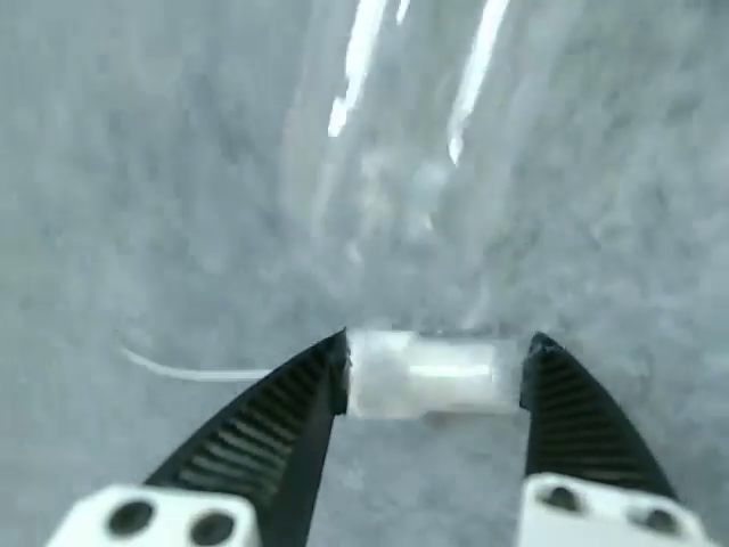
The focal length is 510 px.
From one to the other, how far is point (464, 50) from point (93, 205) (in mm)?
142

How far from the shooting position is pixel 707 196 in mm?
103

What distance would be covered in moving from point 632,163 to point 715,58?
23mm

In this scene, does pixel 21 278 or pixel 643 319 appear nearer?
pixel 643 319

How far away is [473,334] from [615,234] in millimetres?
43

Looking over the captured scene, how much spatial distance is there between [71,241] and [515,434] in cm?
17.4

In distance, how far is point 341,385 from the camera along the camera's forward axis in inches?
4.87

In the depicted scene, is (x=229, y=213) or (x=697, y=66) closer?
(x=697, y=66)

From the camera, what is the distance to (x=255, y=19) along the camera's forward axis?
5.15 inches

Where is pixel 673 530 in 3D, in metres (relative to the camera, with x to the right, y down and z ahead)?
(0.043, 0.036, 0.072)

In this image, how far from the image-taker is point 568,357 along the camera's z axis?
118mm

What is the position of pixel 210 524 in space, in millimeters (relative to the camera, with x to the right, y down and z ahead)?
(-22, 36, 75)

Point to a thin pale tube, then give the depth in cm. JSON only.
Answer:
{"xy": [228, 375], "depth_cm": 18.8}

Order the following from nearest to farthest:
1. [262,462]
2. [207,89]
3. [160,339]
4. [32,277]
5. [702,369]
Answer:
[262,462] → [702,369] → [207,89] → [160,339] → [32,277]

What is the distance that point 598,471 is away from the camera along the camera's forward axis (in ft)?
0.274

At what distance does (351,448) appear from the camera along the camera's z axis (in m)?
0.173

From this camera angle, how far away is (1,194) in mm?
208

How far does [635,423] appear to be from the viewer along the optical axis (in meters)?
0.126
